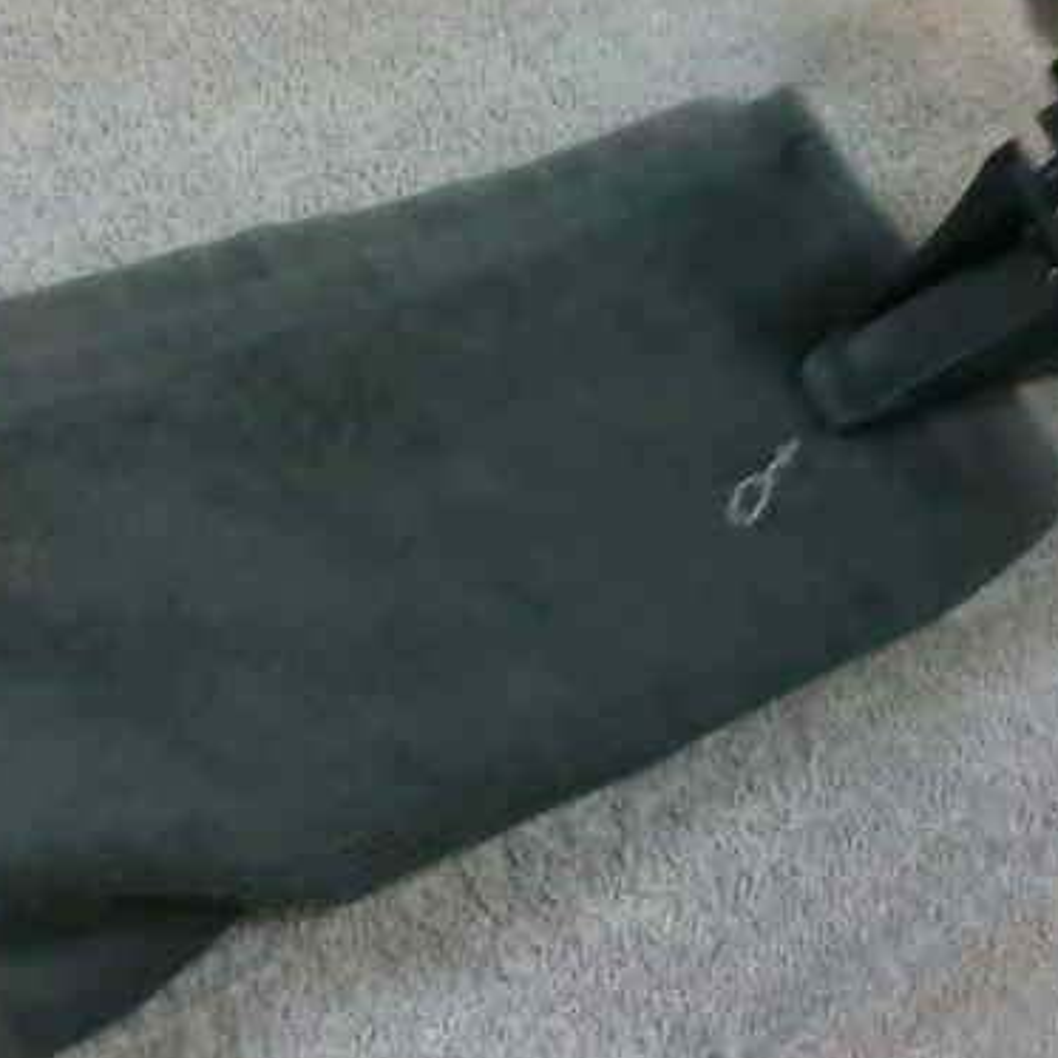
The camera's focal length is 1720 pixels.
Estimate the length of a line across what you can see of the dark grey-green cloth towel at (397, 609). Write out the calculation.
Physical span ≈ 14.4 cm
Edges: (221, 242), (503, 827)
Span in pixels = sqrt((503 - 221)^2 + (827 - 242)^2) = 649 px
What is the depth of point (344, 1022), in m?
0.326
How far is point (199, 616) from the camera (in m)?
0.346
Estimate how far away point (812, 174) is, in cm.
45.5
